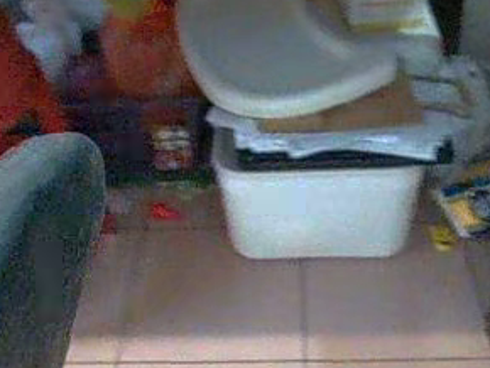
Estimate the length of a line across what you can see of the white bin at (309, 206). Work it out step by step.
Actual size ≈ 30.2 cm
Edges: (221, 190), (410, 226)
Size in pixels = √((410 − 221)² + (226 − 190)²) = 192 px
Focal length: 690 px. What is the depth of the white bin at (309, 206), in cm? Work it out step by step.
Distance = focal length × actual size / size in pixels = 690 × 30.2 / 192 = 108.5 cm
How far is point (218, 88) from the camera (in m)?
1.026
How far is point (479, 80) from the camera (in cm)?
116.4
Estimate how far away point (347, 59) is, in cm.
105.5
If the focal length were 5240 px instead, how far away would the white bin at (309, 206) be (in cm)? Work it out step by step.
Distance = focal length × actual size / size in pixels = 5240 × 30.2 / 192 = 824.2 cm
